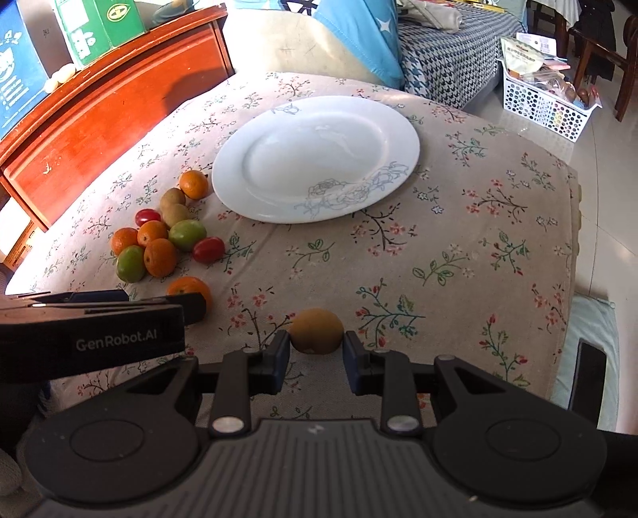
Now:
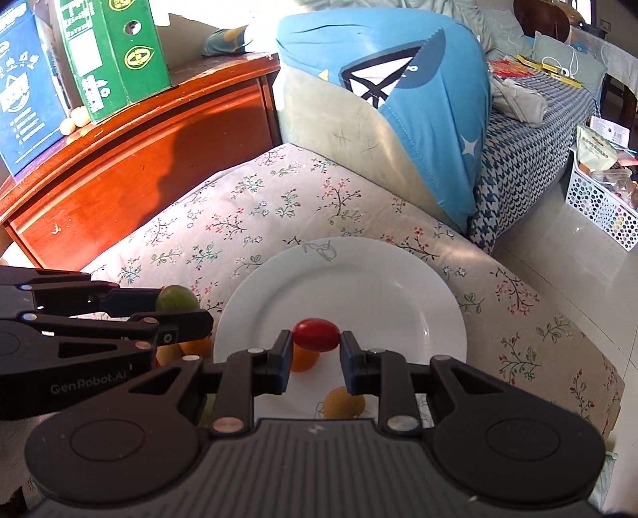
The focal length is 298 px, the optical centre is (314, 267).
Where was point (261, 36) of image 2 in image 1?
out of view
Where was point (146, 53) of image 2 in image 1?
[124, 8]
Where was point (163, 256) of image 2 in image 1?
[150, 161]
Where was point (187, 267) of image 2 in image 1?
[174, 158]
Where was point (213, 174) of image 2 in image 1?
[183, 103]
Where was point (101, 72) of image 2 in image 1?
[88, 26]
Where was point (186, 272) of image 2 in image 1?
[175, 160]
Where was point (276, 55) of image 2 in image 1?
[223, 4]
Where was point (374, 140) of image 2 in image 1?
[312, 41]
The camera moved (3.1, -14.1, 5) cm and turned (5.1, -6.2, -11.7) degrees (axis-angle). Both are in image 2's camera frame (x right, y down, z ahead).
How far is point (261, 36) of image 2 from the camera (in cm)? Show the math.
Match in image 1: out of view, so can't triangulate
Depth by eye: about 34.9 cm
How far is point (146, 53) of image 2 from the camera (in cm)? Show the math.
Match in image 1: (124, 8)
Lens distortion: too large to triangulate
Depth by eye: about 23.6 cm
